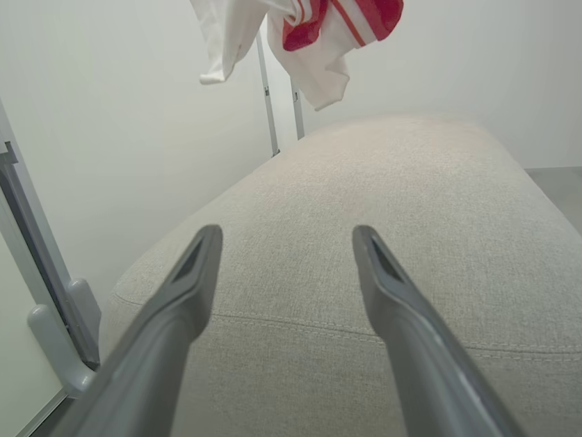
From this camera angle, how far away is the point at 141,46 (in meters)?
0.774

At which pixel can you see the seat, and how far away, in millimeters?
(409, 200), 416 millimeters

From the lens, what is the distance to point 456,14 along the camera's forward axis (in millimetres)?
1078

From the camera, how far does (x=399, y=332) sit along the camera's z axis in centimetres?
7.3

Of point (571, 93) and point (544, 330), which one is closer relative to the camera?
point (544, 330)

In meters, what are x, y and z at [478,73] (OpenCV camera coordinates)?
(0.652, -0.504, 1.139)

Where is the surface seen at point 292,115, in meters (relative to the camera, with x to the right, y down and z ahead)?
(0.008, -0.444, 1.454)

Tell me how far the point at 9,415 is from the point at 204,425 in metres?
0.406

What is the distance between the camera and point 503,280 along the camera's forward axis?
280 mm

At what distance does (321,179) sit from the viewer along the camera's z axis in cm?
53.1

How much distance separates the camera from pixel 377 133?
761mm

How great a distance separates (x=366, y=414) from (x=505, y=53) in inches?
49.93

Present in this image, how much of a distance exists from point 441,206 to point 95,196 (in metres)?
0.630

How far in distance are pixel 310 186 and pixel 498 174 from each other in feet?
0.873

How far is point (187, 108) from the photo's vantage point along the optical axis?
37.18 inches

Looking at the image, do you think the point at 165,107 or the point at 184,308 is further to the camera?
the point at 165,107

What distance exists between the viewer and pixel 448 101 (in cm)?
120.4

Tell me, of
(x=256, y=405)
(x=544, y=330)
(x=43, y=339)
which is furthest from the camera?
(x=43, y=339)
